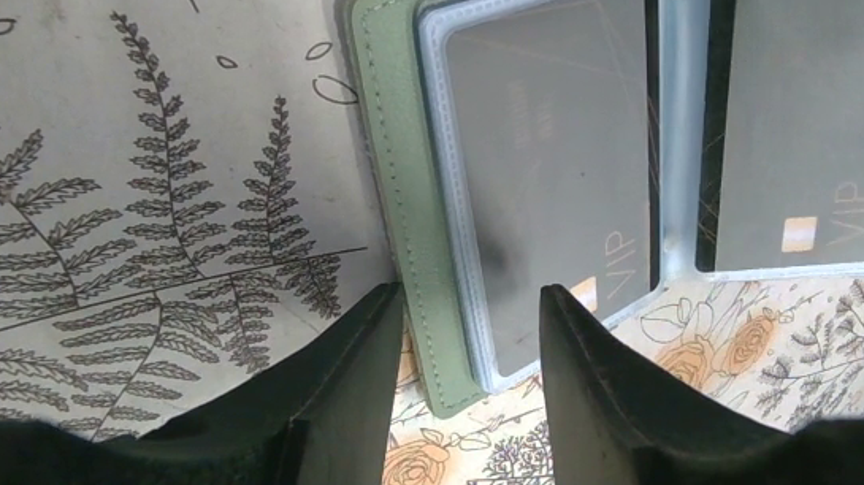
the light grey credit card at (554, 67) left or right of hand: right
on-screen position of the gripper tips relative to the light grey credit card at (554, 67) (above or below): below
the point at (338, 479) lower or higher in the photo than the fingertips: lower
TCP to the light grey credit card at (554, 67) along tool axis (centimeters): 3.0
